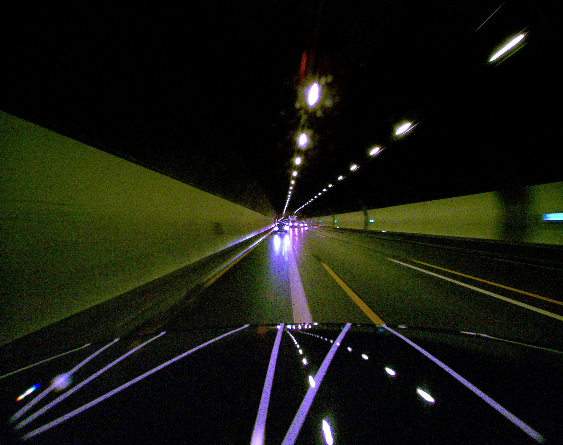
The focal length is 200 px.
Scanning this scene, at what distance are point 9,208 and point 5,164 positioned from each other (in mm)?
600

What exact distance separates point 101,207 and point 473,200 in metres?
19.4

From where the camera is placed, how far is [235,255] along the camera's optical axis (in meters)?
9.92

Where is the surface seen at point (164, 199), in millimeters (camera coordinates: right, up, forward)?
(-3737, 792, 6233)

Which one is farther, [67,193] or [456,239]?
[456,239]

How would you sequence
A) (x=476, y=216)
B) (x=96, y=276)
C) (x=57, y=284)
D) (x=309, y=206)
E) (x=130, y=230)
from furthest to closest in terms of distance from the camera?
(x=309, y=206) > (x=476, y=216) > (x=130, y=230) > (x=96, y=276) > (x=57, y=284)

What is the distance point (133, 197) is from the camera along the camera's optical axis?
4983 mm

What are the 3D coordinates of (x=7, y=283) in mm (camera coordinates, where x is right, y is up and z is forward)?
(-3716, -796, 2667)

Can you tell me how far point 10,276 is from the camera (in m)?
2.69

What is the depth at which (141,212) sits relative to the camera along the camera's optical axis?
529cm

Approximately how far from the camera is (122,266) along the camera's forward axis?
177 inches

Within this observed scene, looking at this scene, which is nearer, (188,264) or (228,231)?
(188,264)

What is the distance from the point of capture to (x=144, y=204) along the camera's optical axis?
5412 millimetres

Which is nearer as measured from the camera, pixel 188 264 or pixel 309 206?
pixel 188 264

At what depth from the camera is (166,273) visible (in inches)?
231

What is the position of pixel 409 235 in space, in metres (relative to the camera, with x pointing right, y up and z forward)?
(7.76, -0.69, 12.11)

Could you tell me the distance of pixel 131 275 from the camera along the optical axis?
466 cm

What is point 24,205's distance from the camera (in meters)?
2.91

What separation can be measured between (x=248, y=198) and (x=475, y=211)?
17.0m

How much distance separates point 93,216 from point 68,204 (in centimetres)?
50

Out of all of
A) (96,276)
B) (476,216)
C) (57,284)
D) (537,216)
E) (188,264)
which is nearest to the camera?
(57,284)

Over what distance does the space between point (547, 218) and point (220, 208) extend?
1685cm

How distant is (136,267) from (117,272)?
21.7 inches
